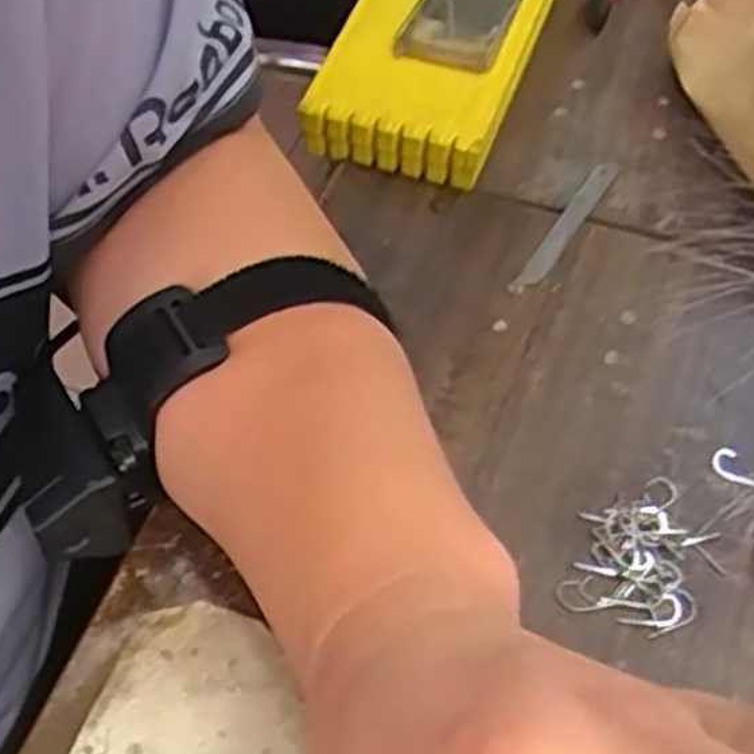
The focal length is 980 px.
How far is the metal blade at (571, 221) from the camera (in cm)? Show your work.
Endpoints: (610, 164), (520, 293)
Actual span ≈ 6.6 cm
Apparent span = sqrt((610 - 520)^2 + (293 - 164)^2) = 157 px
Distance from the camera = focal length * actual span / apparent span = 980 * 6.6 / 157 = 41.2 cm
